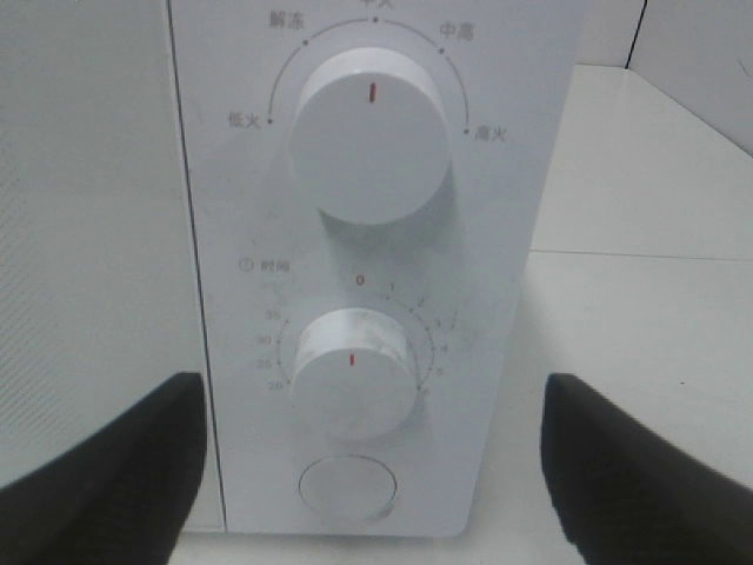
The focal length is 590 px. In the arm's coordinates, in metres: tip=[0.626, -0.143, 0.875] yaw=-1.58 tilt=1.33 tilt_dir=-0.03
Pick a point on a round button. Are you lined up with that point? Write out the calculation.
Round button: pixel (346, 486)
Spot straight below the gripper: below the image
Error right in the image ≈ 0.000 m
Error up in the image ≈ 0.050 m
Image right, in the arm's axes = (cos(yaw), sin(yaw)) = (cos(-1.58), sin(-1.58)) = (-0.009, -1.000)
Image up, in the arm's axes = (-sin(yaw), cos(yaw)) = (1.000, -0.009)
Move = error right × image right + error up × image up = 0.000 × (-0.009, -1.000) + 0.050 × (1.000, -0.009) = (0.050, 0.000) m
Target = tip + move = (0.626, -0.143) + (0.050, 0.000) = (0.676, -0.143) m
Length of the move = √(0.050² + 0.000²) = 0.050 m
Lined up (within 0.02 m)? 0.050 ≥ 0.02, so no
